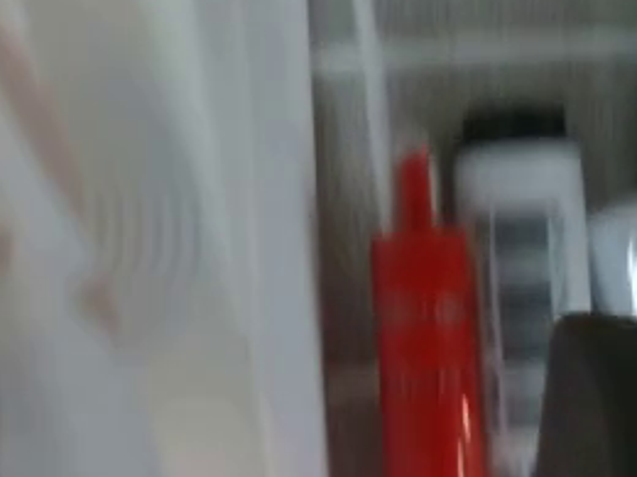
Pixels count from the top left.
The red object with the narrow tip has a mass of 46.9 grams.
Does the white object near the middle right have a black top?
Yes, it does.
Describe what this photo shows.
A blurry close-up shows a red, bottle- or marker-like object with a narrow tip, next to a white object with a black top. They rest on a grey-brown surface with pale lines. A large, whitish, out-of-focus area fills the left side, and a dark shape sticks in at the lower right.
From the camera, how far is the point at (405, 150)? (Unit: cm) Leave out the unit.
19.3
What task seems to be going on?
Possibly reaching for a small item; it's unclear
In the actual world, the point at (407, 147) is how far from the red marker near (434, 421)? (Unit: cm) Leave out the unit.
3.6
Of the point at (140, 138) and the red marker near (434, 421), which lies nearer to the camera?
point at (140, 138)
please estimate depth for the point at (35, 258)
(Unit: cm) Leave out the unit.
13.1
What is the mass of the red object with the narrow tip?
46.9 grams
